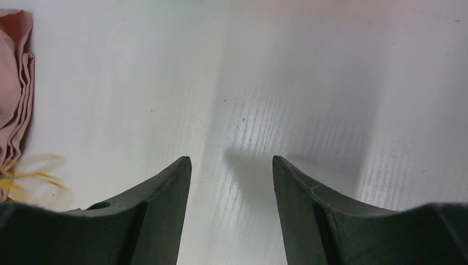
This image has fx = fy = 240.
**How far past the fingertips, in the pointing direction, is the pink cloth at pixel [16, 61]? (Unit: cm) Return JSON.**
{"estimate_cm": 15.7}

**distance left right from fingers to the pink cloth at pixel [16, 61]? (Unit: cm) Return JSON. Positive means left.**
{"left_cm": 24.9}

